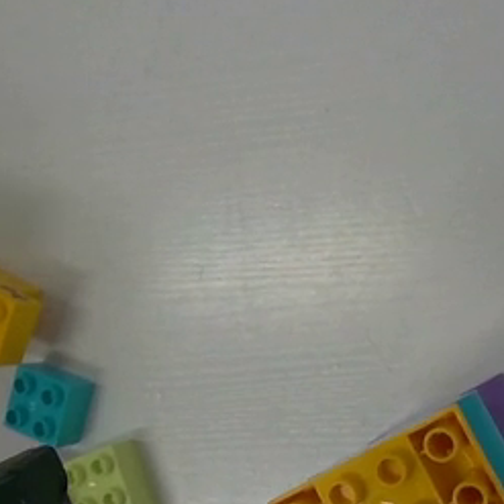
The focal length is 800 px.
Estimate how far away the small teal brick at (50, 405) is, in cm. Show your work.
Actual span: about 3.7 cm
Endpoints: (10, 394), (87, 415)
Span in the image = sqrt((87 - 10)^2 + (415 - 394)^2) = 80 px
Distance from the camera = focal length * actual span / span in the image = 800 * 3.7 / 80 = 37.0 cm
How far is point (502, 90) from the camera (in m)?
0.314
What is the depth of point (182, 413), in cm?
36.8
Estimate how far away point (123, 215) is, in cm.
37.1
